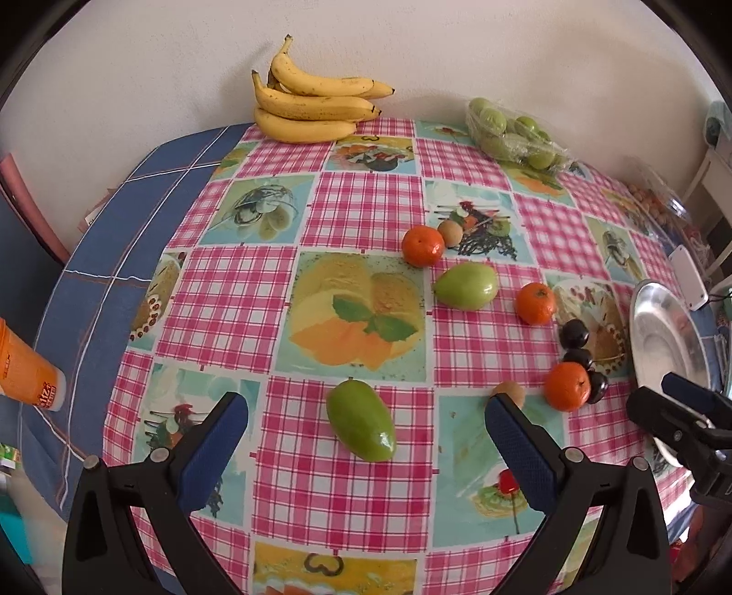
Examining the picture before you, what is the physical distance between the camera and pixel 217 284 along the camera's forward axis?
0.241m

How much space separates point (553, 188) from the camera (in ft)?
1.062

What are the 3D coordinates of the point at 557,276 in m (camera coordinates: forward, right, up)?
(0.248, 0.206, 0.041)

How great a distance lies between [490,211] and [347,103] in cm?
24.6

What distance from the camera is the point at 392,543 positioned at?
5.63 inches

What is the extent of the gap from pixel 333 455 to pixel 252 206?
0.273 meters

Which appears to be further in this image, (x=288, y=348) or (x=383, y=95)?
(x=383, y=95)

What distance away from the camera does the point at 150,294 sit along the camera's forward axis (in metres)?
0.236

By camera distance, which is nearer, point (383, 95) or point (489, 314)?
point (489, 314)

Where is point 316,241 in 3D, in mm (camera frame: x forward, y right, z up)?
(262, -46, 70)

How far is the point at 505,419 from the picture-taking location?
0.293 feet

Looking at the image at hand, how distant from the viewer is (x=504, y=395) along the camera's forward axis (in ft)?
0.327

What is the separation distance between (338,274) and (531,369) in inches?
7.34

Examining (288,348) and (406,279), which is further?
(406,279)

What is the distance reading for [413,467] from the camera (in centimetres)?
17.1

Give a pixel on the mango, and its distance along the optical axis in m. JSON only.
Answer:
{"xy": [361, 422], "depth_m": 0.157}

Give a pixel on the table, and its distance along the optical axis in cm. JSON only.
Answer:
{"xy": [366, 219], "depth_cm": 27.9}

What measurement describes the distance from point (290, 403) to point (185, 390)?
3.72 inches

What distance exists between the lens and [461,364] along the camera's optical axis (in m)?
0.206
